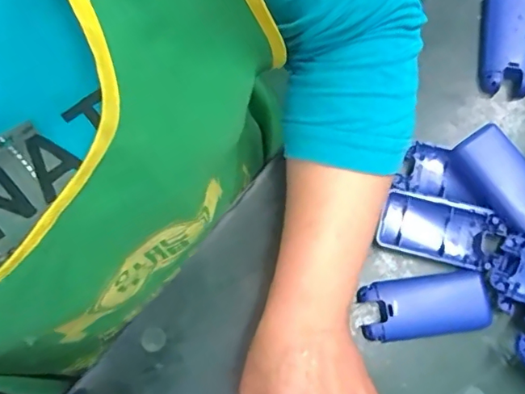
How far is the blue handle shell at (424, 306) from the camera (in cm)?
38.1
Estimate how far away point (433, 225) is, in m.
0.391
